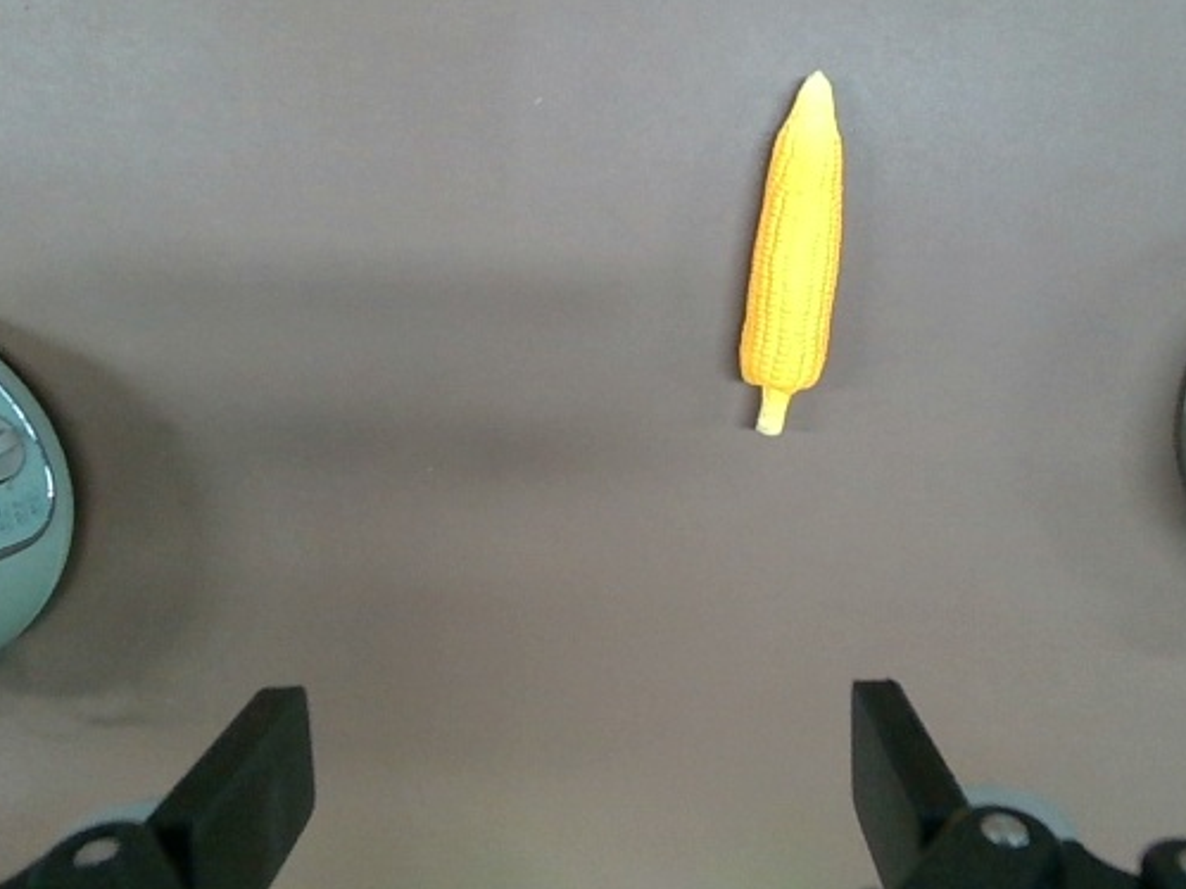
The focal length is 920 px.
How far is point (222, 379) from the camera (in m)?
0.585
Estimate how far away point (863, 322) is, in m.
0.556
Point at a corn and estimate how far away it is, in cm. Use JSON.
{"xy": [795, 250], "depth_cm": 51.1}
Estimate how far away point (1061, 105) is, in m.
0.522
